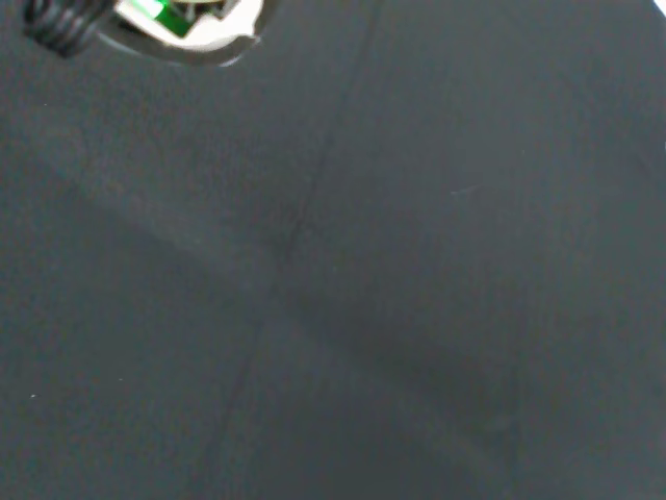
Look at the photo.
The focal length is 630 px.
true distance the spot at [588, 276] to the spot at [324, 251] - 31.6 cm.
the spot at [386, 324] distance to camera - 42.0 cm.
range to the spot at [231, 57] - 39.9 cm.
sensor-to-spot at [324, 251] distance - 40.3 cm.
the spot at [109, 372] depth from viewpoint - 29.9 cm.
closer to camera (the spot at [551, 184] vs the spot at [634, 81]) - The spot at [551, 184].
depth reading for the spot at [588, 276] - 60.1 cm.
